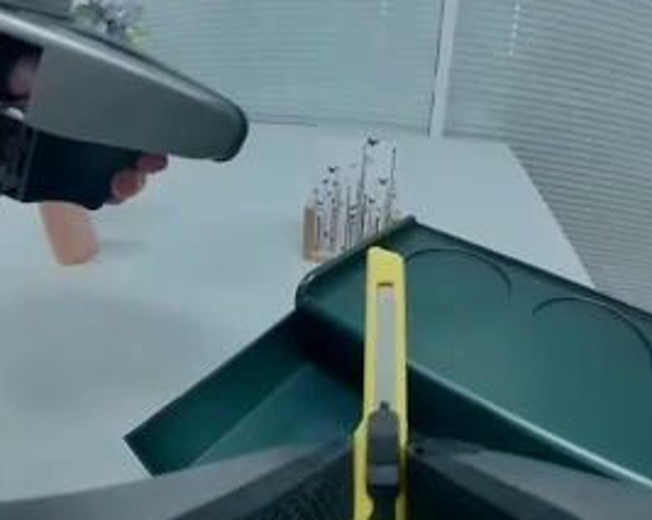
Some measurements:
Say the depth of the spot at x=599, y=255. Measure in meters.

0.974 meters

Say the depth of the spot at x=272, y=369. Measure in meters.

0.243 meters

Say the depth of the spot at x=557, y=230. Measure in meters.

0.470 meters

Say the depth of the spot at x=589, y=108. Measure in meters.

0.780 meters

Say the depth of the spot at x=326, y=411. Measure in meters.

0.240 meters

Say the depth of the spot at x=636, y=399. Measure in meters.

0.151 meters

